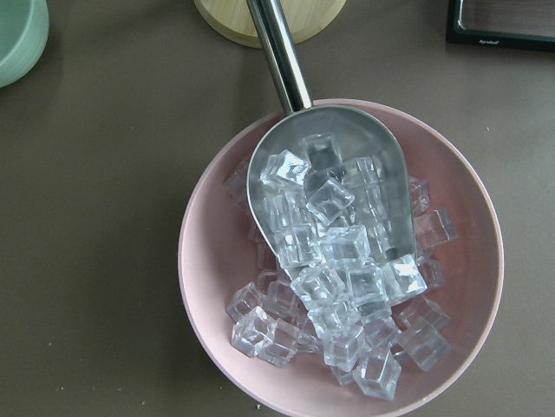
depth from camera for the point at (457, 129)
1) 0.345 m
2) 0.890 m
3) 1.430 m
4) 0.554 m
1) 0.345 m
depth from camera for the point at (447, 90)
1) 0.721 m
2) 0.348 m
2) 0.348 m
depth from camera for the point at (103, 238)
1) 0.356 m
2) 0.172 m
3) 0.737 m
1) 0.356 m
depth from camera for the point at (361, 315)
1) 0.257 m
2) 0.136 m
1) 0.257 m
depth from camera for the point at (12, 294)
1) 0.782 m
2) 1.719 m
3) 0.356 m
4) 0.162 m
3) 0.356 m
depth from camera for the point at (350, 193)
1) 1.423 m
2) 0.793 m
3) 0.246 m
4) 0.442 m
3) 0.246 m
